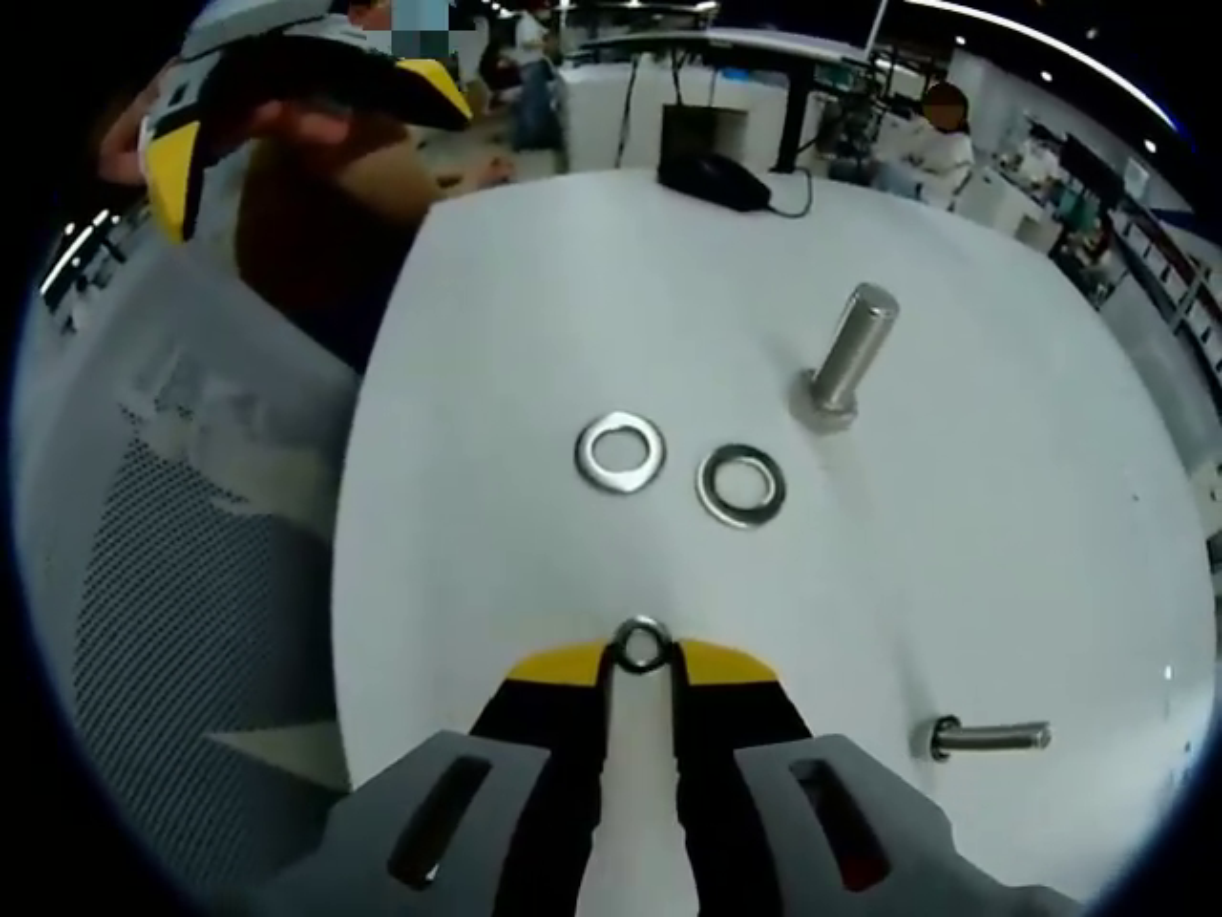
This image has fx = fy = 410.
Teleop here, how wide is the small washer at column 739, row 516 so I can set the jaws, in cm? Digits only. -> 3.5
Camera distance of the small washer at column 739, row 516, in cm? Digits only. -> 14.6
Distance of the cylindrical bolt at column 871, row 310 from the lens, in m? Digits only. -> 0.115
